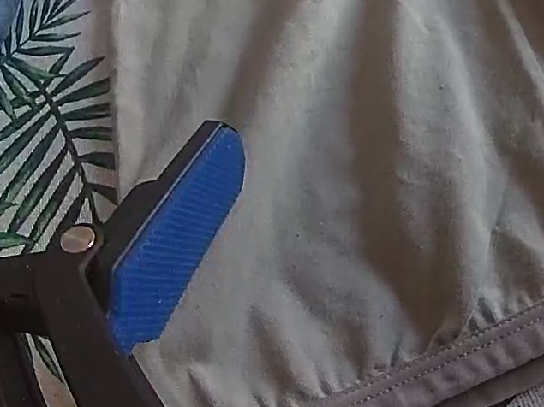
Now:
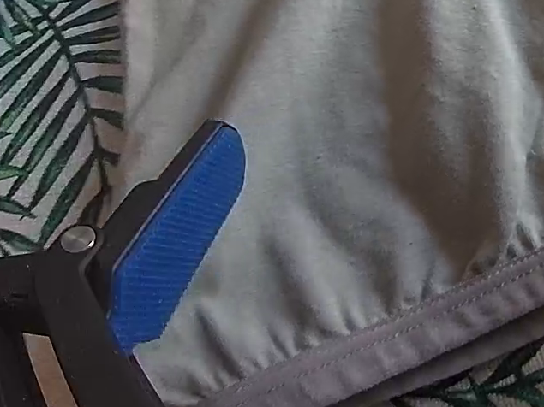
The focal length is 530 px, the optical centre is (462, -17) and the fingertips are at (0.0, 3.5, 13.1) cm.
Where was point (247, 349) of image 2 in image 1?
out of view
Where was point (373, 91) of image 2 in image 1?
[345, 170]
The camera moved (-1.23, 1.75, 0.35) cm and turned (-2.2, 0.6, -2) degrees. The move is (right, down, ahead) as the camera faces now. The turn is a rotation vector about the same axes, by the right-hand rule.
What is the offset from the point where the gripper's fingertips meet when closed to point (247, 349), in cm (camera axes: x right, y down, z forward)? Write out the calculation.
Same point in image 1: out of view, so can't triangulate
Depth ≈ 8.5 cm
Right of the camera ≈ -4.5 cm
Down from the camera ≈ 7.7 cm
From the fingertips = (right, down, depth) - fingertips = (-4.5, 7.7, 8.5) - (0.0, 3.5, 13.1) = (-4.5, 4.2, -4.6) cm
Between the fingers? no
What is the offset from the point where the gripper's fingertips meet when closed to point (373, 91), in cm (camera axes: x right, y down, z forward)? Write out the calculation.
Same point in image 1: (345, 170)
Lens distortion: too large to triangulate
Depth ≈ 13.7 cm
Right of the camera = (x - centre x) * depth / focal length = (373 - 462) * 13.7 / 530 = -2.3 cm
Down from the camera = (y - centre y) * depth / focal length = (91 - (-17)) * 13.7 / 530 = 2.8 cm
From the fingertips = (right, down, depth) - fingertips = (-2.3, 2.8, 13.7) - (0.0, 3.5, 13.1) = (-2.3, -0.7, 0.6) cm
Between the fingers? maybe
